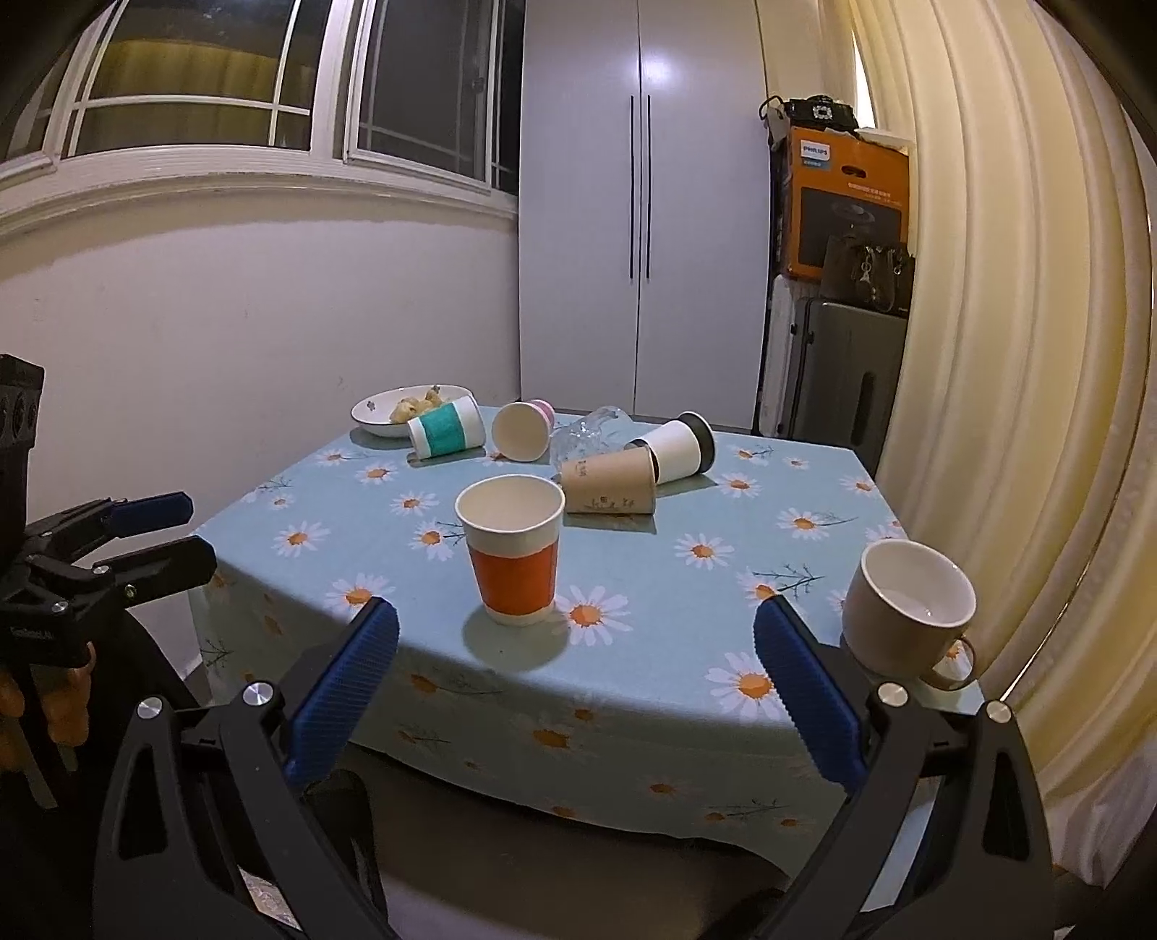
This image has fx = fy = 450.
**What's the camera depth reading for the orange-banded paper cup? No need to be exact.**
Its depth is about 31cm.

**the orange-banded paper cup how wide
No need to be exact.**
About 6cm.

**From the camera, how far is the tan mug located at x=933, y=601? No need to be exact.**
Roughly 24cm from the viewpoint.

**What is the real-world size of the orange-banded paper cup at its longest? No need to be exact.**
11cm or so.

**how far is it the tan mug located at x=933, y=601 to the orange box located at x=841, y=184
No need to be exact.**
140cm

